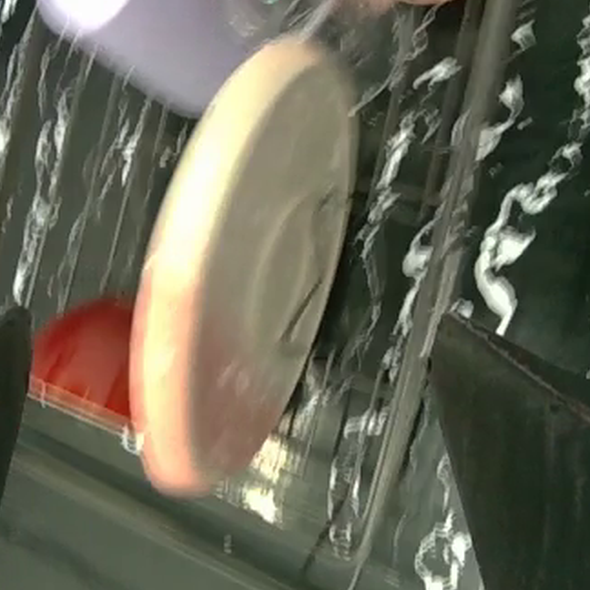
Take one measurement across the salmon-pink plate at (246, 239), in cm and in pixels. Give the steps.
True size ≈ 19.0 cm
Edge pixels: (171, 492), (308, 42)
Size in pixels = √((308 - 171)² + (492 - 42)²) = 470 px
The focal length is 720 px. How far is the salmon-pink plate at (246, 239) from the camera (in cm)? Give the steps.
Distance = focal length · true size / size in pixels = 720 · 19.0 / 470 = 29.1 cm
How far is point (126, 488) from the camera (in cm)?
49.2
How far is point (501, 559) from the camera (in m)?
0.109
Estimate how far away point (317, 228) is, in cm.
35.6
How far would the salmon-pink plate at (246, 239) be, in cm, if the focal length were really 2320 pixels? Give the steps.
Distance = focal length · true size / size in pixels = 2320 · 19.0 / 470 = 93.8 cm
